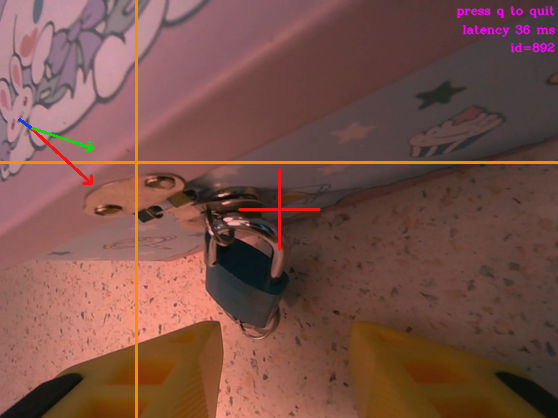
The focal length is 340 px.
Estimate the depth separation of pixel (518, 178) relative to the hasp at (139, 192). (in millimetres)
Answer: 24 mm
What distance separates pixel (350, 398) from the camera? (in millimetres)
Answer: 99 mm
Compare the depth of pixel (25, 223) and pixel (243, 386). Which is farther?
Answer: pixel (243, 386)
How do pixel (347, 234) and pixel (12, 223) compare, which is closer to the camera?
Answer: pixel (12, 223)
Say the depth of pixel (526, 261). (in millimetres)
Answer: 78 mm
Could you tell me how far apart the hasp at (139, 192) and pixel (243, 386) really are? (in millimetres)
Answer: 92 mm
